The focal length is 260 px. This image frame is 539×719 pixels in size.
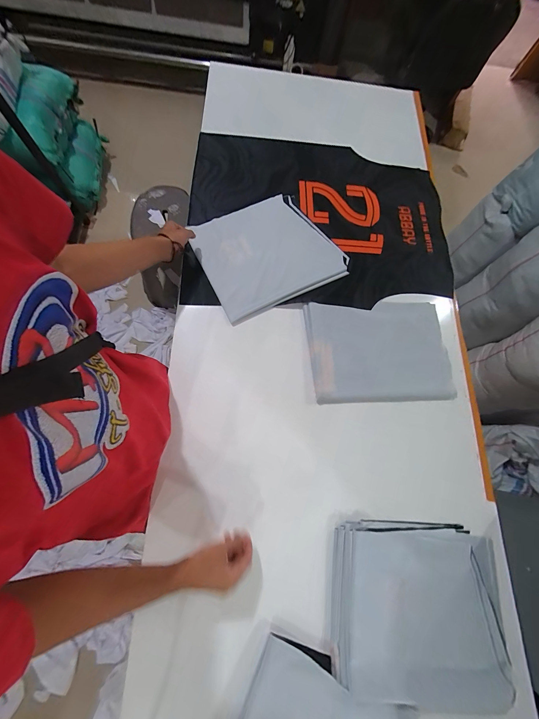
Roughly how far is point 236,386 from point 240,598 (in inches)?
17.40

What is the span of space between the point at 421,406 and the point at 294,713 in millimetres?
639

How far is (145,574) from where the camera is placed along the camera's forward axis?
397 mm

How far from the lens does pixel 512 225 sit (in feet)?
3.754

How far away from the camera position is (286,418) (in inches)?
25.66

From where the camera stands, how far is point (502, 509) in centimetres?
64.6

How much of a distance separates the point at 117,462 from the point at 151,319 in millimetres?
1252

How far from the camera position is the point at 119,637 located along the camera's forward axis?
107.7cm

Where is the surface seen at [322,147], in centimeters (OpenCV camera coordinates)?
(18.3, -73.6, 90.9)

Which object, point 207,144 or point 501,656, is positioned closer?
point 501,656

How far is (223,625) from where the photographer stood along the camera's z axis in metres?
0.515

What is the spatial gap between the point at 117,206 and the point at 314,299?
1791 millimetres

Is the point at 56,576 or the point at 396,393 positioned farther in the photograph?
the point at 396,393

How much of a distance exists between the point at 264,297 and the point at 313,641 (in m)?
0.756

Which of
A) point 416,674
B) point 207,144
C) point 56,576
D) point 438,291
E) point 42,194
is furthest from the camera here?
point 207,144

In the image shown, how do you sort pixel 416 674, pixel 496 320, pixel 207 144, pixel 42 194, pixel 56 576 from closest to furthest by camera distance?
pixel 42 194 → pixel 56 576 → pixel 416 674 → pixel 207 144 → pixel 496 320

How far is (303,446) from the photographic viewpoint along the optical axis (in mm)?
634

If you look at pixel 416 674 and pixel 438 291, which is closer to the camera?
pixel 416 674

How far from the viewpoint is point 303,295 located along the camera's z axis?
70.7cm

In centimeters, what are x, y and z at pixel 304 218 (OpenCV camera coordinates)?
(10.6, -43.0, 80.0)

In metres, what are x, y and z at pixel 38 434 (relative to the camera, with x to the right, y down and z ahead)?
(-0.198, 0.064, 0.223)

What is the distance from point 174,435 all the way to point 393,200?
1010 millimetres

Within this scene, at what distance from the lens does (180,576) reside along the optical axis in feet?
1.356
